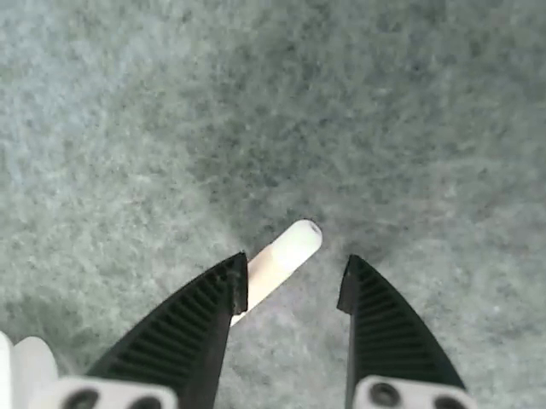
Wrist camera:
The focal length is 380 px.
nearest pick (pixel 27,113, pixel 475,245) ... pixel 475,245
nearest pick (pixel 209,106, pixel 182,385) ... pixel 182,385
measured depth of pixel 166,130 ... 12.9 centimetres
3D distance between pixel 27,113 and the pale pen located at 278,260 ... 10.6 centimetres
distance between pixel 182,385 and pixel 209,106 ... 8.2 centimetres
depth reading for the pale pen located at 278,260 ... 12.3 centimetres
